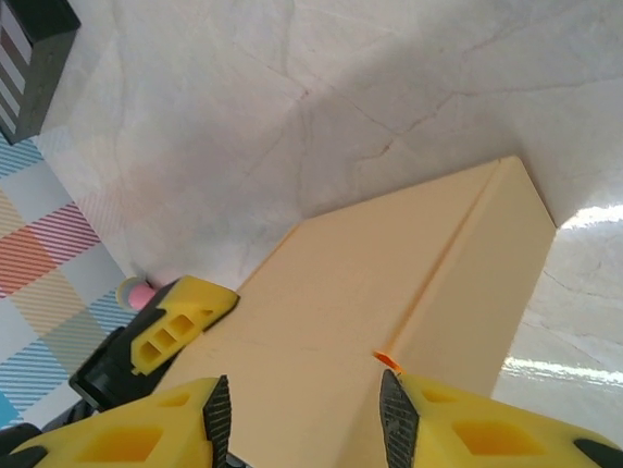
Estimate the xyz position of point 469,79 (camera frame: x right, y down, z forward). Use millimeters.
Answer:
(62, -61, 170)

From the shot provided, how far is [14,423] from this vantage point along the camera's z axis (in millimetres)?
671

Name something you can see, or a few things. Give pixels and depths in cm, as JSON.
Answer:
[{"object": "card", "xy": [389, 302], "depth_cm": 13.5}]

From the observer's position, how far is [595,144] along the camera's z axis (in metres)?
0.154

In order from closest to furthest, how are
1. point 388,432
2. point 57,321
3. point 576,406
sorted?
point 388,432 < point 576,406 < point 57,321

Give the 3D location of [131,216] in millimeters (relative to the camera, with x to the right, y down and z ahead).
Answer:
(-235, -23, 546)

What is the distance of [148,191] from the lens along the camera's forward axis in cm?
46.0

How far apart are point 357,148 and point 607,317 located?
0.451 feet

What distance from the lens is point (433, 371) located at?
0.387ft

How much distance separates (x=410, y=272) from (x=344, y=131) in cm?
11.1

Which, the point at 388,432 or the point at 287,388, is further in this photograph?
the point at 287,388

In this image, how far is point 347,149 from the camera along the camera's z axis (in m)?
0.233

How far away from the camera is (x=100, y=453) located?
0.066 metres

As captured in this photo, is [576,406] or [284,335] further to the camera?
[576,406]

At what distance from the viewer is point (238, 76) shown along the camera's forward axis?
261mm

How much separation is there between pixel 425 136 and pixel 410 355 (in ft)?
0.380

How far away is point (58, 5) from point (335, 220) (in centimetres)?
31.2

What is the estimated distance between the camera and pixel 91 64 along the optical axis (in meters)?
0.386
